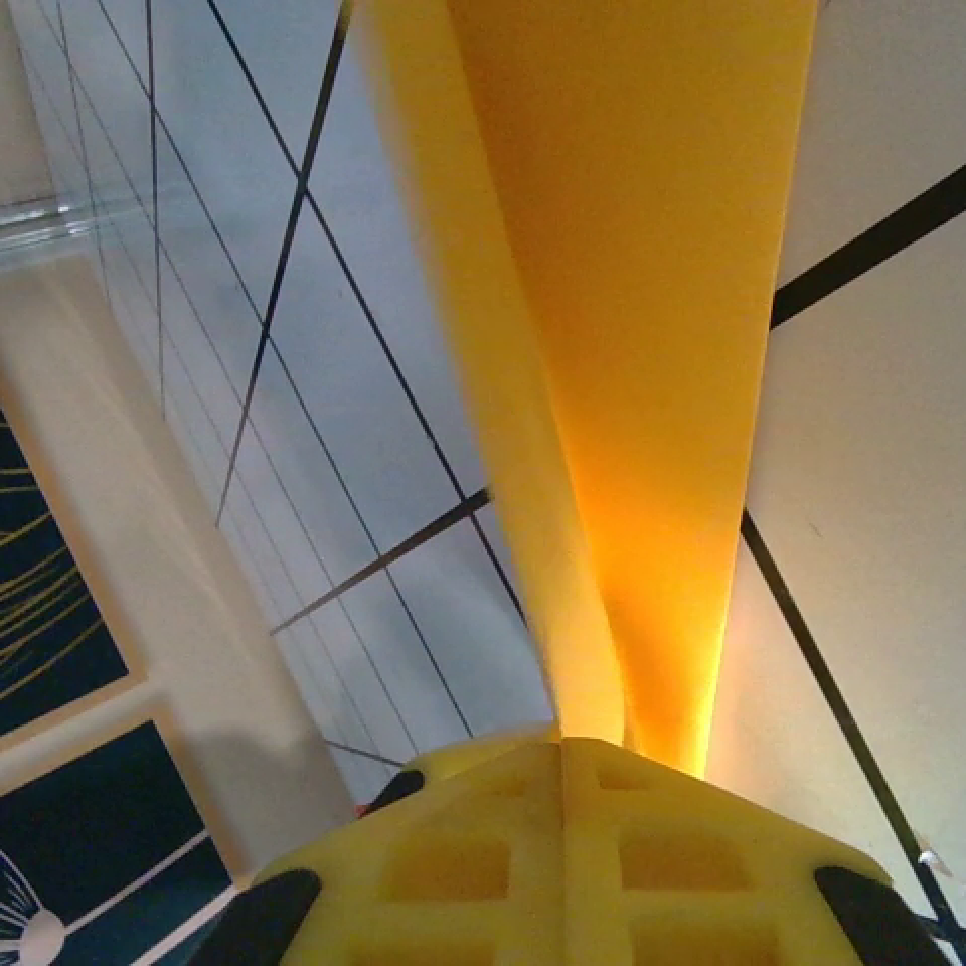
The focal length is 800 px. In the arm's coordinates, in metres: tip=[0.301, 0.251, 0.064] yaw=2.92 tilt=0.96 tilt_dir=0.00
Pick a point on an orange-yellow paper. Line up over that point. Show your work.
Orange-yellow paper: at (594, 149)
Going straight down, the gripper lands at: (843, 598)
Error right in the image ≈ -0.049 m
Error up in the image ≈ 0.055 m
Image right, in the arm's axes = (cos(yaw), sin(yaw)) = (cos(2.92), sin(2.92)) = (-0.976, 0.220)
Image up, in the arm's axes = (-sin(yaw), cos(yaw)) = (-0.220, -0.976)
Move = error right × image right + error up × image up = -0.049 × (-0.976, 0.220) + 0.055 × (-0.220, -0.976) = (0.036, -0.064) m
New position = tip + move = (0.301, 0.251) + (0.036, -0.064) = (0.337, 0.187) m
Length of the move = √(0.036² + (-0.064)²) = 0.073 m
Lined up before moving (within 0.02 m)? 0.073 ≥ 0.02, so no
